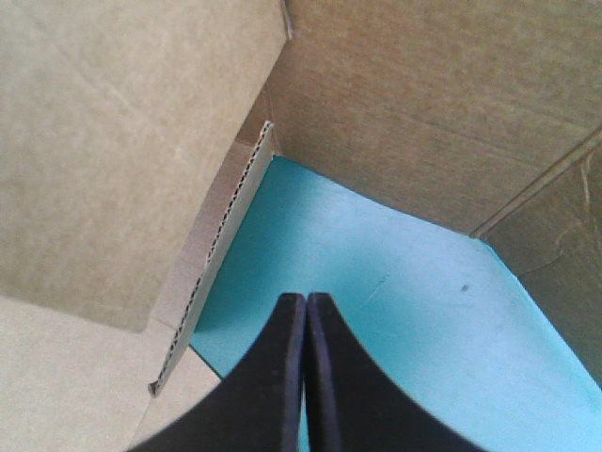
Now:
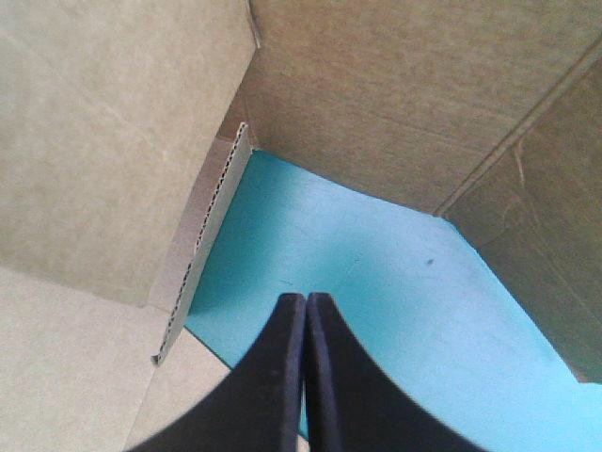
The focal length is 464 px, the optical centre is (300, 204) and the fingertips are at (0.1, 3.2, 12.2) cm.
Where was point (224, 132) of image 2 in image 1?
[244, 134]
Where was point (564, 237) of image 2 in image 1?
out of view
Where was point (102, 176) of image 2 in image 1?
[99, 172]
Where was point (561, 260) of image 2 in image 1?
out of view
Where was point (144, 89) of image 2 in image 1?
[157, 72]
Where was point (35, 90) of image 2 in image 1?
[19, 58]
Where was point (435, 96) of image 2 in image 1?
[492, 99]
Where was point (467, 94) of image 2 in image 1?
[533, 98]
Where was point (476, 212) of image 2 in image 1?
[523, 235]
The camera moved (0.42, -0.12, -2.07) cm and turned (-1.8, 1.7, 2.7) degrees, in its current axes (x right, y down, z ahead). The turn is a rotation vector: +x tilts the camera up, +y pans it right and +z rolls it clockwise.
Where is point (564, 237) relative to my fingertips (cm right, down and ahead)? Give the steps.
Same point in image 1: out of view, so can't triangulate
Depth by eye ≈ 15.9 cm
Right of the camera = (x - centre x) · depth / focal length = (564 - 300) · 15.9 / 464 = 9.0 cm
Down from the camera = (y - centre y) · depth / focal length = (237 - 204) · 15.9 / 464 = 1.1 cm
From the fingertips = (right, down, depth) - fingertips = (9.0, 1.1, 15.9) - (0.1, 3.2, 12.2) = (8.9, -2.1, 3.7) cm
Between the fingers? no
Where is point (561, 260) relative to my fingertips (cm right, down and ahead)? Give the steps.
Same point in image 1: out of view, so can't triangulate
Depth by eye ≈ 16.9 cm
Right of the camera = (x - centre x) · depth / focal length = (561 - 300) · 16.9 / 464 = 9.5 cm
Down from the camera = (y - centre y) · depth / focal length = (260 - 204) · 16.9 / 464 = 2.0 cm
From the fingertips = (right, down, depth) - fingertips = (9.5, 2.0, 16.9) - (0.1, 3.2, 12.2) = (9.4, -1.2, 4.7) cm
Between the fingers? no
